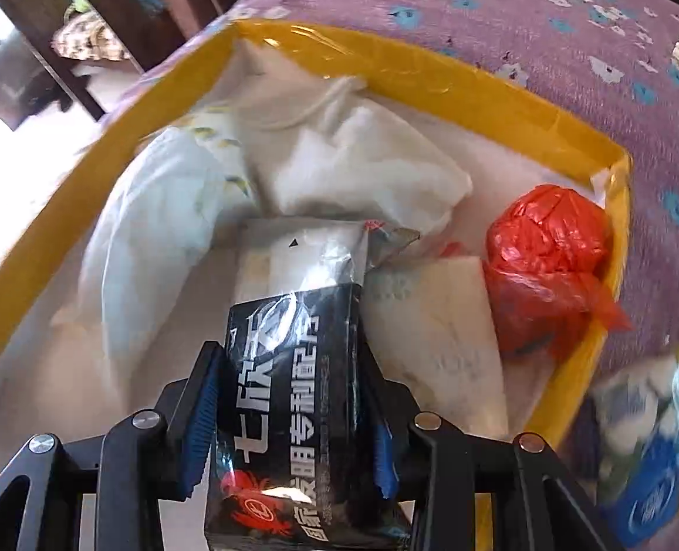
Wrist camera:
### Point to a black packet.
x=295, y=416

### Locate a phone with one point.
The camera can't see the phone from here.

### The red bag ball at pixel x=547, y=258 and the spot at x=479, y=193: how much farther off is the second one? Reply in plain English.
Around 3.9 centimeters deeper.

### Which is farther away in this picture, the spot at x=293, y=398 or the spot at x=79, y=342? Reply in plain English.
It's the spot at x=79, y=342.

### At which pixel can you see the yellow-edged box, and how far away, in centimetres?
x=406, y=58, 14.7 centimeters

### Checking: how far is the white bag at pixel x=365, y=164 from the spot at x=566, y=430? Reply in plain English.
Around 11.3 centimeters, point to point.

